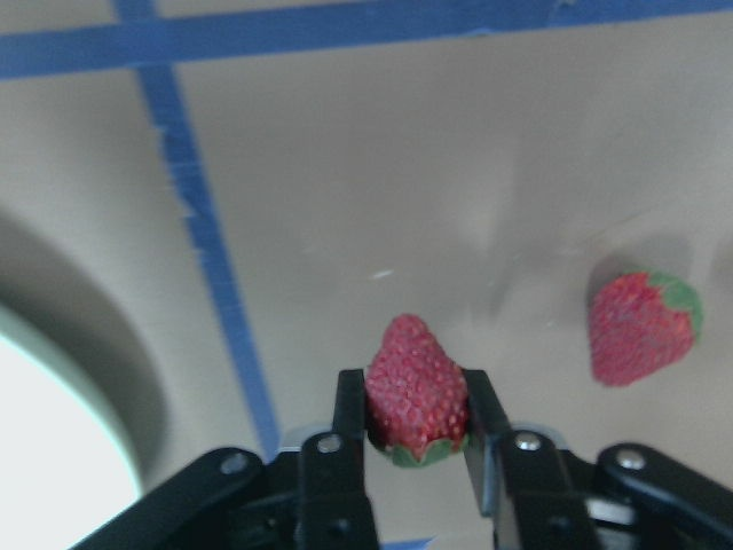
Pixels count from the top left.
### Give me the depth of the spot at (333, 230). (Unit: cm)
Its depth is about 17.8 centimeters.

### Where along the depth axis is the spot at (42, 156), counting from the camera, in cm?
The camera is 16.2 centimeters from the spot at (42, 156).

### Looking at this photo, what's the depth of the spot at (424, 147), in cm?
Its depth is about 16.3 centimeters.

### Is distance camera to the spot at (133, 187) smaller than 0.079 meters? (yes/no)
No.

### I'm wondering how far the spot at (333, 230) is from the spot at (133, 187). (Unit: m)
Around 0.064 meters.

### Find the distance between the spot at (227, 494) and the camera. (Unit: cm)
About 9.8 centimeters from the camera.

